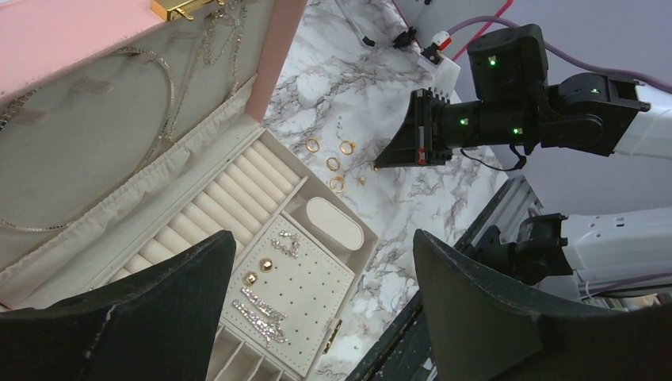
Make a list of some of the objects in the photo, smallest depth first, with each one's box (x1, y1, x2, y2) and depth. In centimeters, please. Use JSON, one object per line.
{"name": "silver rhinestone earring", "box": [232, 300, 288, 348], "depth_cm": 27.3}
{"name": "silver rhinestone earring", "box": [241, 287, 287, 323], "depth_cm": 27.8}
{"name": "gold stud earring", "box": [260, 258, 273, 273], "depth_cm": 29.2}
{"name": "silver rhinestone earring", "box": [271, 230, 300, 259], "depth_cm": 31.1}
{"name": "gold ring", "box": [306, 137, 320, 153], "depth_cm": 47.0}

